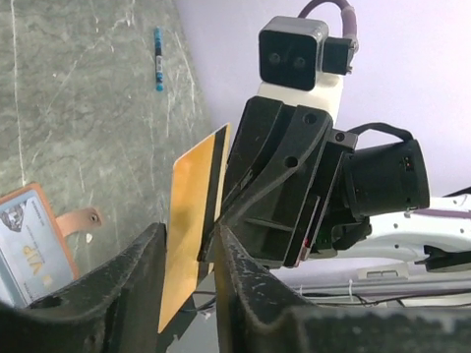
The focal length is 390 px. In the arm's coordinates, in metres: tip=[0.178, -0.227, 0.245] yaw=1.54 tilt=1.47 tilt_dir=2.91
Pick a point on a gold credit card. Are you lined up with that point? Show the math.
Gold credit card: at (201, 169)
Where the gripper would land if it went straight down: (178, 238)
Offset right in the image ~ -0.007 m, after correcting for the viewing angle (in raw pixels, the point is right of the landing spot)
Offset up in the image ~ 0.025 m
Image right, in the arm's axes = (cos(yaw), sin(yaw)) = (cos(1.54), sin(1.54)) = (0.031, 1.000)
Image up, in the arm's axes = (-sin(yaw), cos(yaw)) = (-1.000, 0.031)
Move = offset right * image right + offset up * image up = -0.007 * (0.031, 1.000) + 0.025 * (-1.000, 0.031) = (-0.025, -0.006) m
New position = tip + move = (0.178, -0.227) + (-0.025, -0.006) = (0.153, -0.233) m
Length of the move = sqrt((-0.025)**2 + (-0.006)**2) = 0.026 m
Lined up (within 0.02 m)? 0.026 >= 0.02, so no
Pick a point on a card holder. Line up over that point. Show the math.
Card holder: at (4, 250)
Where the gripper would land if it went straight down: (178, 238)
Offset right in the image ~ 0.070 m, after correcting for the viewing angle (in raw pixels, the point is left of the landing spot)
Offset up in the image ~ 0.044 m, after correcting for the viewing angle (in raw pixels, the point is below the landing spot)
Image right, in the arm's axes = (cos(yaw), sin(yaw)) = (cos(1.54), sin(1.54)) = (0.031, 1.000)
Image up, in the arm's axes = (-sin(yaw), cos(yaw)) = (-1.000, 0.031)
Move = offset right * image right + offset up * image up = 0.070 * (0.031, 1.000) + 0.044 * (-1.000, 0.031) = (-0.042, 0.071) m
New position = tip + move = (0.178, -0.227) + (-0.042, 0.071) = (0.136, -0.156) m
Length of the move = sqrt((-0.042)**2 + 0.071**2) = 0.082 m
Already lined up (within 0.02 m)? 0.082 >= 0.02, so no
